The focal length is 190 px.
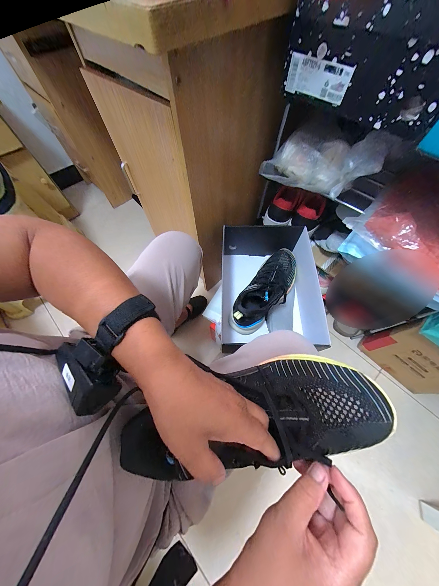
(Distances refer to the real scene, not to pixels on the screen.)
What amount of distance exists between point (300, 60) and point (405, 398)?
3.146 feet

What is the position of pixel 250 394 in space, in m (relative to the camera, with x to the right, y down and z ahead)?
(0.035, 0.115, 0.216)

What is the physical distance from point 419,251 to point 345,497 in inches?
16.75

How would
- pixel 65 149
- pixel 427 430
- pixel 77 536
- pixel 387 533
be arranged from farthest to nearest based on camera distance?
pixel 65 149, pixel 427 430, pixel 387 533, pixel 77 536

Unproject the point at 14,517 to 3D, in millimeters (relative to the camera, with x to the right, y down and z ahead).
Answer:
(-126, 138, 117)

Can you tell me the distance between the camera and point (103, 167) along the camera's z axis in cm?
89.2

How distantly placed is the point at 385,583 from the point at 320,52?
3.711ft

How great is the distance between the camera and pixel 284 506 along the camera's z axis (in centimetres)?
17.7

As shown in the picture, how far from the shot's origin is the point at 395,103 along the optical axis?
0.276 meters

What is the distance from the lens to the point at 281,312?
56.0 cm

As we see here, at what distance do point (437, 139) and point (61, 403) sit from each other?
54.5cm

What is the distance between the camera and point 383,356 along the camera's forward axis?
0.658 metres

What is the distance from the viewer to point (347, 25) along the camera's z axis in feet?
0.866

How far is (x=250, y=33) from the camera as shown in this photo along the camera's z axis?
30.3 centimetres

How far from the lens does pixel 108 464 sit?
0.183 m

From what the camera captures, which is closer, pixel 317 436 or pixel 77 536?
pixel 77 536

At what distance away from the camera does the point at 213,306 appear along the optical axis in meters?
0.578

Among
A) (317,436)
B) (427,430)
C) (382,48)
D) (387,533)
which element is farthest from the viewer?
(427,430)

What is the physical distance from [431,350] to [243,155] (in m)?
0.752

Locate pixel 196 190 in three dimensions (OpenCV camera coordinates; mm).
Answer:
(-67, -300, 557)

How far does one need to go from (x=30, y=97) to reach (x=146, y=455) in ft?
4.411

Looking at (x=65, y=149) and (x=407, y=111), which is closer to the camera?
(x=407, y=111)
